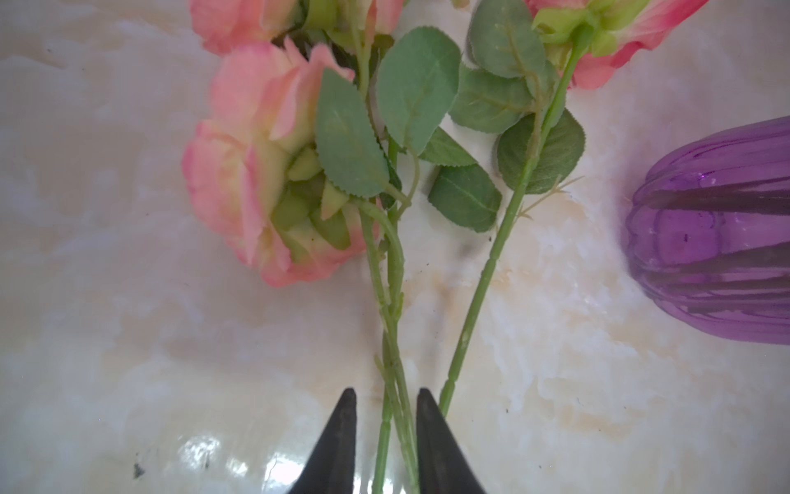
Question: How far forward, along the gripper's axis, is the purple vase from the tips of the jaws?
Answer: 57 mm from the fingertips.

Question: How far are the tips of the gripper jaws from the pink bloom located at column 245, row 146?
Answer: Looks like 87 mm.

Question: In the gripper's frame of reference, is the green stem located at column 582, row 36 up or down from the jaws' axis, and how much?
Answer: The up/down move of the end effector in its own frame that lines it up with the green stem located at column 582, row 36 is 114 mm up.

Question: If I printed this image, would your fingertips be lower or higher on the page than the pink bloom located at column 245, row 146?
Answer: The fingertips are lower in the image.

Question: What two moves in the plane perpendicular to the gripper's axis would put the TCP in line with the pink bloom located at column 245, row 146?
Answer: Go 37 mm to the left and 76 mm up.

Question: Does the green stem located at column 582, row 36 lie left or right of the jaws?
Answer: Right, I think.

